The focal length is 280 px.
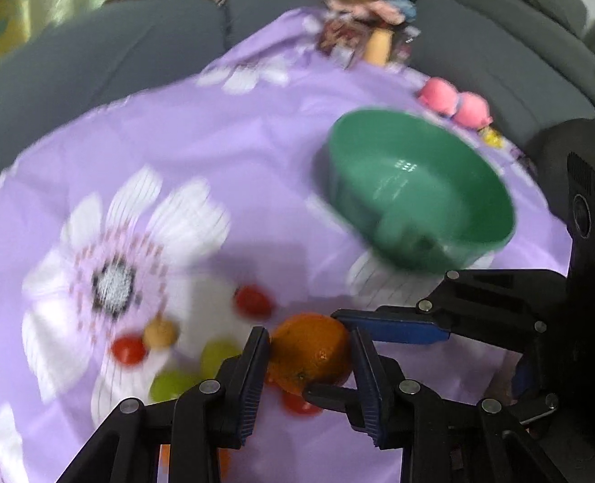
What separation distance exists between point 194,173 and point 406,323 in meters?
0.23

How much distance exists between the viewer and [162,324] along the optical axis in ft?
0.59

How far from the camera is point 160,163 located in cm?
28.7

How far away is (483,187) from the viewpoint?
27.1 centimetres

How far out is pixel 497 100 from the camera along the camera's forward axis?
52.7cm

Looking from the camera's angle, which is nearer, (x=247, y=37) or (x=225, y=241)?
(x=225, y=241)

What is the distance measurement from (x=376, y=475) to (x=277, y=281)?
0.16 metres

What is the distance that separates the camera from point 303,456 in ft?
0.47

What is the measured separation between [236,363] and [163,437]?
1.51 inches

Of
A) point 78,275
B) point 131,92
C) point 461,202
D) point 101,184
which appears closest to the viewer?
point 78,275

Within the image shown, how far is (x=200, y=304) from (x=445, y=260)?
188 mm

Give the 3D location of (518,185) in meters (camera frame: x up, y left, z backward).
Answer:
(0.127, -0.454, -0.438)

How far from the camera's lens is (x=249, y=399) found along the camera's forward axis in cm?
7.7

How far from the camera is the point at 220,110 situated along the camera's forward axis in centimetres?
36.8

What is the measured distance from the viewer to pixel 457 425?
56 mm

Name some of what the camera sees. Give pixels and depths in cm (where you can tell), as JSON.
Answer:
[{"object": "purple flowered cloth", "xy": [179, 143], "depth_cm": 31.6}, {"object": "green bowl", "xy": [424, 188], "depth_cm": 32.1}, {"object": "small brown fruit", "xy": [160, 335], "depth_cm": 17.5}, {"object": "grey sofa", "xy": [519, 43]}]

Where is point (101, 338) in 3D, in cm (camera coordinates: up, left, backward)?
(-7.4, 16.0, -17.5)

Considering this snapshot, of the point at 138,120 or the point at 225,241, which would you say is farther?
the point at 138,120
